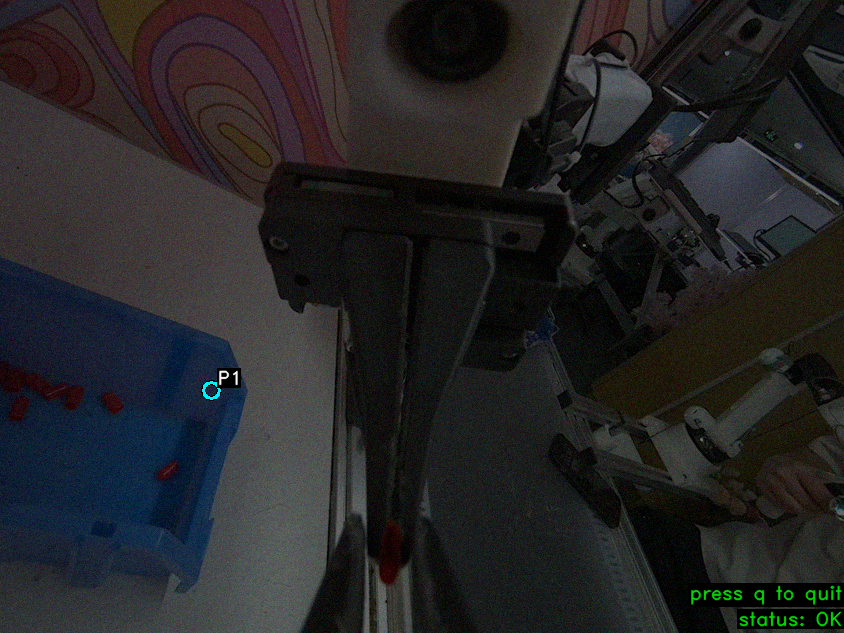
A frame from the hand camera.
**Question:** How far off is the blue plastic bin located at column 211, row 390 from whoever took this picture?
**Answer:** roughly 361 millimeters

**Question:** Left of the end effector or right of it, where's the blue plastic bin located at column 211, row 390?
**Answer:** left

